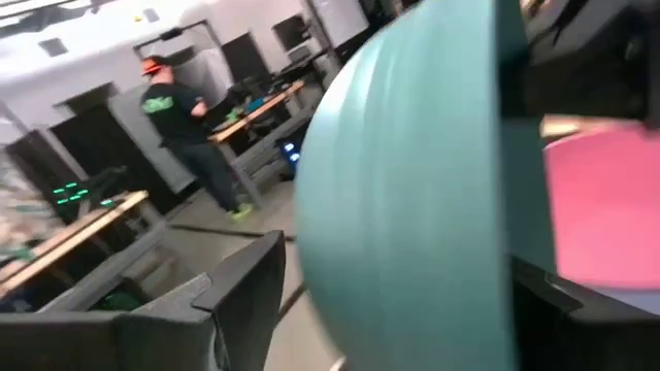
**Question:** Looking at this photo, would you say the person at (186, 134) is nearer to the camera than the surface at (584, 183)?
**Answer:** no

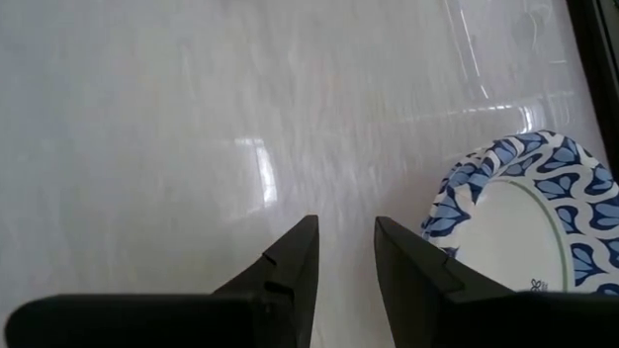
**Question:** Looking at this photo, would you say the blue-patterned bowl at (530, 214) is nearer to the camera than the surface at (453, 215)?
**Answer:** no

